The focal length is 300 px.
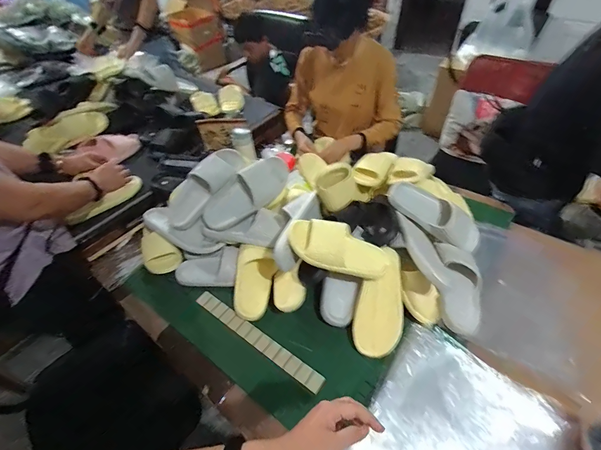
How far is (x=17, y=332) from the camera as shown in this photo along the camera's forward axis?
3.453 feet

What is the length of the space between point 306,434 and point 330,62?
1.09 metres

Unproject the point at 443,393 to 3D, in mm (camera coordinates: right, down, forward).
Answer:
(290, 343, 608)

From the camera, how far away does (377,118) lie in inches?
44.54

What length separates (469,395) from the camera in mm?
606

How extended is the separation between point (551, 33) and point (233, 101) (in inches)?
70.85

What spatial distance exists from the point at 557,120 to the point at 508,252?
0.39 m

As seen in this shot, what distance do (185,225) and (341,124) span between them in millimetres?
733

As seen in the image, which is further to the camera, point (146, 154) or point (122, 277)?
point (146, 154)

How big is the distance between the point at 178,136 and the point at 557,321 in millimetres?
1337

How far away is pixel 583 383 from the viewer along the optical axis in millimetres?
744

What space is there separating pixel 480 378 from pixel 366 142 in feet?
2.66

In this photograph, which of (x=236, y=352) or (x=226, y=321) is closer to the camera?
(x=226, y=321)

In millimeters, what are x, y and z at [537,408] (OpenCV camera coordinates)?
(450, 349, 569)

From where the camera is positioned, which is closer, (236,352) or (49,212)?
(49,212)

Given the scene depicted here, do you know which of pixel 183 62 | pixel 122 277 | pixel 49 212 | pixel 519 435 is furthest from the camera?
pixel 183 62

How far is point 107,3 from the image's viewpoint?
4.918 ft

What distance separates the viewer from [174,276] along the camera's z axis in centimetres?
85.6

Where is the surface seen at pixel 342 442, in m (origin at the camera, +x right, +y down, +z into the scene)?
(0.051, 0.265, 0.364)

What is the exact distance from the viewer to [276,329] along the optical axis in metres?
0.73

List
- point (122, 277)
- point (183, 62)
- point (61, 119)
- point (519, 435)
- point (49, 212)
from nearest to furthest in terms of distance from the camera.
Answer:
point (519, 435)
point (49, 212)
point (122, 277)
point (61, 119)
point (183, 62)

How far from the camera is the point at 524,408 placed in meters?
0.58

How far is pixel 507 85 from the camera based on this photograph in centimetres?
130.5
